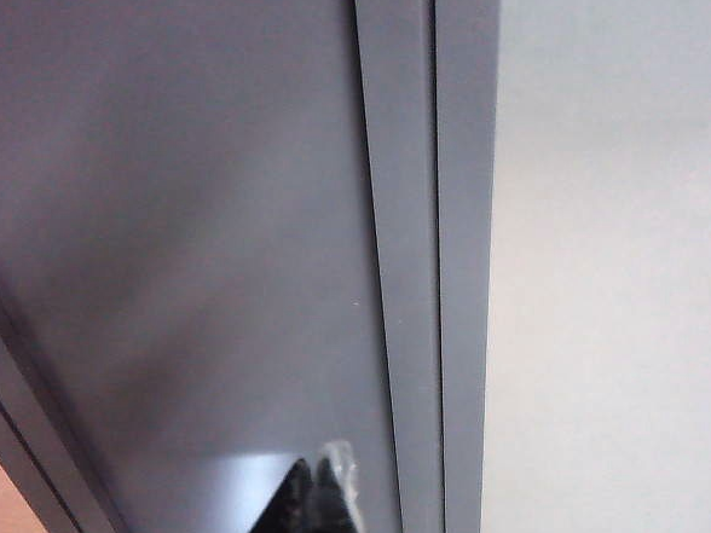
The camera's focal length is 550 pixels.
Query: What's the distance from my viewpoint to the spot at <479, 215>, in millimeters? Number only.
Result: 255
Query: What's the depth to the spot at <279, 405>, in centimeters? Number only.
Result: 33.9
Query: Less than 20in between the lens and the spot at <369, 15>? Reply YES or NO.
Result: YES.
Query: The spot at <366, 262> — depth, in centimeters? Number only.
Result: 27.8
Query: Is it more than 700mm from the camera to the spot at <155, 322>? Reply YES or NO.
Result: NO.
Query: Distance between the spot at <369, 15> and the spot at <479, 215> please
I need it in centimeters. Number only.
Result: 10.1
